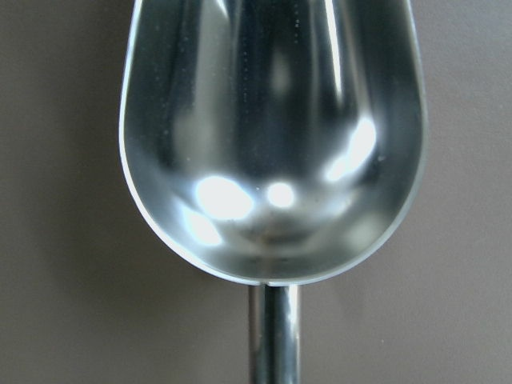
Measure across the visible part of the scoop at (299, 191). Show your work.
Real span ≈ 9.5 cm
Endpoints: (130, 191), (415, 191)
Apparent span = 415 − 130 = 285 px
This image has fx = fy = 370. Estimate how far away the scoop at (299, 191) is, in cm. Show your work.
Distance = focal length × real span ÷ apparent span = 370 × 9.5 ÷ 285 = 12.3 cm
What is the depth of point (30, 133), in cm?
15.4
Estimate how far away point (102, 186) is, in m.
0.16
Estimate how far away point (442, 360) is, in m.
0.19
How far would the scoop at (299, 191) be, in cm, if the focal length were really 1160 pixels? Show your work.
Distance = focal length × real span ÷ apparent span = 1160 × 9.5 ÷ 285 = 38.7 cm
